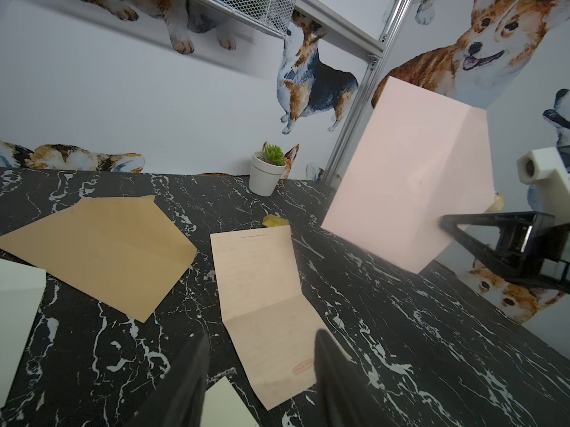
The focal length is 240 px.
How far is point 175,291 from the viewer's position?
0.301 metres

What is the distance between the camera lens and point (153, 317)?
0.264 metres

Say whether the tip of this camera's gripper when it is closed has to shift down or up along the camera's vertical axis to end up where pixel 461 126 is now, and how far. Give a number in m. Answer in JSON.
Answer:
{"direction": "up", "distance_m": 0.137}

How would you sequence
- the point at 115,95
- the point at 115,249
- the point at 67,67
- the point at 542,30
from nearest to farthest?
the point at 115,249 < the point at 67,67 < the point at 115,95 < the point at 542,30

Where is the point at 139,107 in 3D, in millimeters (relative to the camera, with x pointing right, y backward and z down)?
(-304, -464, -207)

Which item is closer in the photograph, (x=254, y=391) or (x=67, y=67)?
(x=254, y=391)

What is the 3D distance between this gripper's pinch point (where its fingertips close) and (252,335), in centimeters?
21.9

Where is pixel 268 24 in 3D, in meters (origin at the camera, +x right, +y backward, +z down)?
(-0.035, -0.455, -0.344)

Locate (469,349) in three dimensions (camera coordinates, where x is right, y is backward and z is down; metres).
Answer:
(0.294, -0.420, 0.205)

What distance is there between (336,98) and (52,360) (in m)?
0.817

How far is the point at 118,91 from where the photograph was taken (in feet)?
1.411

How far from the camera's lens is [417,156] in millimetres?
281

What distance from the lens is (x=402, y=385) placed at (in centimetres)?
31.6

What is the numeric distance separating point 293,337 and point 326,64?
2.173ft

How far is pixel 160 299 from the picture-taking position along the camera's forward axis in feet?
0.928

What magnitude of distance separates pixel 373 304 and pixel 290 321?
16.8 cm

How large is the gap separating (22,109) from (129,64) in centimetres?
19.3

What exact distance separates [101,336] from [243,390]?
0.501ft

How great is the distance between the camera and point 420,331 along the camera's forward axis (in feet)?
1.348

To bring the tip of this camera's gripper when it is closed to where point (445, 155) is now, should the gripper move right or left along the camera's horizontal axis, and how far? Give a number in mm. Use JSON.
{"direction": "right", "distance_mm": 182}

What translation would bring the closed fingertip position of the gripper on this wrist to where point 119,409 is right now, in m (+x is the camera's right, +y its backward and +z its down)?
(-0.130, -0.096, 0.106)

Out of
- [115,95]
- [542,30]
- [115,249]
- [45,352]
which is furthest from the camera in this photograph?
[542,30]

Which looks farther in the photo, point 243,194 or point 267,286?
point 243,194

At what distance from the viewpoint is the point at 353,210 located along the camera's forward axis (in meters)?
0.302

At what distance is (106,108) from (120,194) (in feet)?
0.551

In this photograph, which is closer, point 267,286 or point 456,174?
point 456,174

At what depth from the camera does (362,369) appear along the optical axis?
31.3cm
